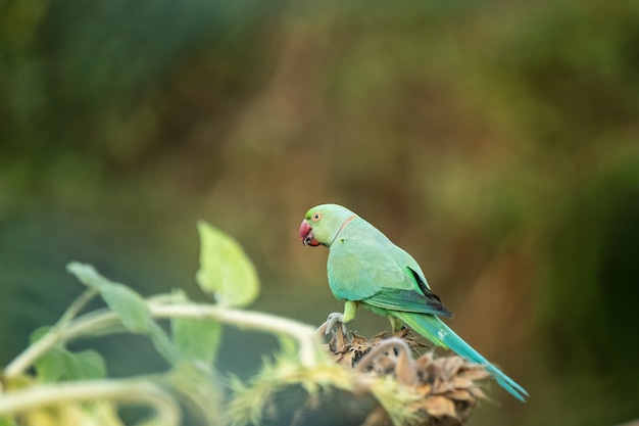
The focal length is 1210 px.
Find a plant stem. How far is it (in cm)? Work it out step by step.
Position in the image: (173, 310)
Edge pixels: (4, 371), (307, 325)
Span in the image = √((307 − 4)² + (371 − 325)²) = 306 px
True span ≈ 30.2 cm
Distance from the camera = focal length × true span / span in the image = 1210 × 30.2 / 306 = 119.4 cm
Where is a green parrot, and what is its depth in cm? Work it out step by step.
Position in the image: (385, 282)
Edge pixels: (307, 213), (522, 400)
Span in the image = √((522 − 307)² + (400 − 213)²) = 285 px
True span ≈ 40.3 cm
Distance from the camera = focal length × true span / span in the image = 1210 × 40.3 / 285 = 171.1 cm
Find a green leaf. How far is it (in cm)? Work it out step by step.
Position in the image: (127, 308)
Edge pixels: (74, 262), (178, 356)
Span in the image = √((178 − 74)² + (356 − 262)²) = 140 px
True span ≈ 13.6 cm
Distance from the camera = focal length × true span / span in the image = 1210 × 13.6 / 140 = 117.5 cm
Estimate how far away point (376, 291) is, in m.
1.70
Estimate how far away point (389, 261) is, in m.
1.72
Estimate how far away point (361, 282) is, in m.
1.71
